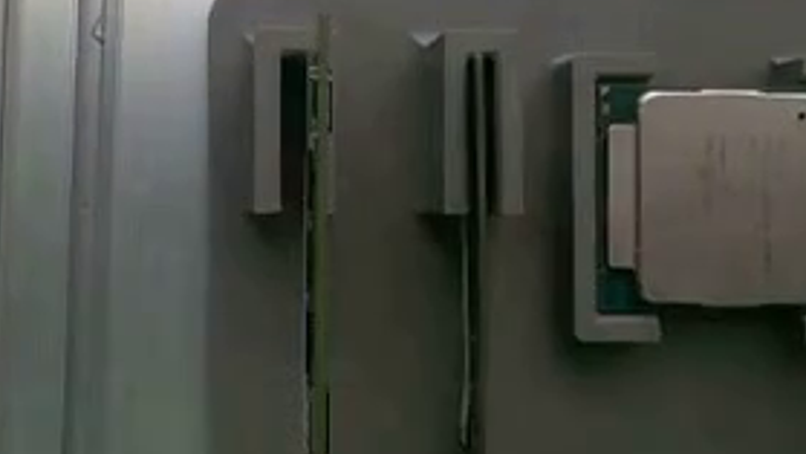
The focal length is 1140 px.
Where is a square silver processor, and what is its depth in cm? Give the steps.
Location: (729, 177)
Edges: (722, 91), (722, 305)
Apparent size = 305 - 91 = 214 px
Physical size ≈ 4.3 cm
Depth = focal length * physical size / apparent size = 1140 * 4.3 / 214 = 22.9 cm
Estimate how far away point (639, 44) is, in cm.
24.1
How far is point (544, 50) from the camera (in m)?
0.24
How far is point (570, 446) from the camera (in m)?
0.24
